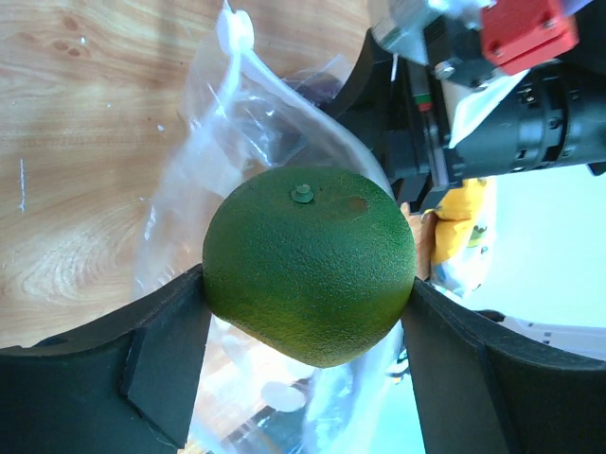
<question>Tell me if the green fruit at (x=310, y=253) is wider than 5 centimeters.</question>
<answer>Yes.</answer>
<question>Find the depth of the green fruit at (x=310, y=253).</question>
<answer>About 10.7 centimeters.</answer>
